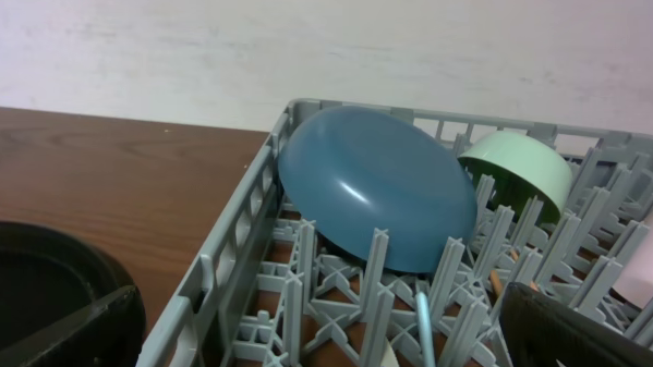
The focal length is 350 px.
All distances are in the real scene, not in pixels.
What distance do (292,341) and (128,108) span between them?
0.563 meters

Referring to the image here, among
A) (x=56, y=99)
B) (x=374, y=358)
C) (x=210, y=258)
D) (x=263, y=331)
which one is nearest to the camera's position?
(x=210, y=258)

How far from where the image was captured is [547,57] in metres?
0.537

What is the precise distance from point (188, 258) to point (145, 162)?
224mm

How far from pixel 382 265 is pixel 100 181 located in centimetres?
38.0

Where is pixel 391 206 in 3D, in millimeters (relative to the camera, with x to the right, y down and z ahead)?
(50, 18, 274)

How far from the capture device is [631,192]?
0.463 m

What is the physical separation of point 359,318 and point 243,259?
4.15 inches

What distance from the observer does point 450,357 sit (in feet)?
0.737

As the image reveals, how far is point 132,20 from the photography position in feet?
1.794

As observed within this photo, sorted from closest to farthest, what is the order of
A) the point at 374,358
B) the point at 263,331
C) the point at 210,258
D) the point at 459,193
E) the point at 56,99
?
the point at 210,258, the point at 374,358, the point at 263,331, the point at 459,193, the point at 56,99

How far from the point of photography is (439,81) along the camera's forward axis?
0.565m

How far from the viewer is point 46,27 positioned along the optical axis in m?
0.561

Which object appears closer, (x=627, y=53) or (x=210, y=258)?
(x=210, y=258)

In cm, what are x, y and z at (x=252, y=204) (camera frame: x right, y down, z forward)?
(-6.4, 1.8, 30.5)

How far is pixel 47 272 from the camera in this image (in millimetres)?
302

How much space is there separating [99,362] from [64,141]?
1.937 feet

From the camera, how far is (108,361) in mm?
73

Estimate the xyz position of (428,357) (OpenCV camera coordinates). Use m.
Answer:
(0.071, 0.120, 0.242)

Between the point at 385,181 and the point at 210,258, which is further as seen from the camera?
the point at 385,181

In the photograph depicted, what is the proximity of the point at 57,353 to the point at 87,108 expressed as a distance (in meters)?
0.703

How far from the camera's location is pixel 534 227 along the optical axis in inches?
15.43

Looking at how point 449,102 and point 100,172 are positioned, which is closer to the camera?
point 100,172
